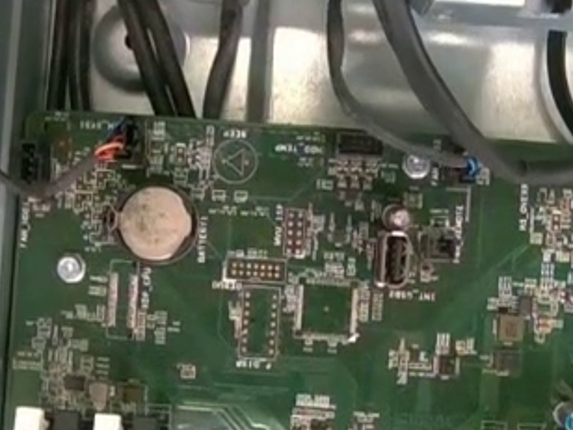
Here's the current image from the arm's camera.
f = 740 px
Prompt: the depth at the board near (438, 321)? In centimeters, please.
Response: 20.5 cm

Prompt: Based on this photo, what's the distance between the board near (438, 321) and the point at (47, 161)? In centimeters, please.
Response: 11.8 cm

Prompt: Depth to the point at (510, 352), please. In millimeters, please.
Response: 204 mm

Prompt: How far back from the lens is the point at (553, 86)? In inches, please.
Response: 8.4 in

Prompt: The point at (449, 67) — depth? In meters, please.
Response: 0.221 m

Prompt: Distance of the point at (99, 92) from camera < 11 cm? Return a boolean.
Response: false

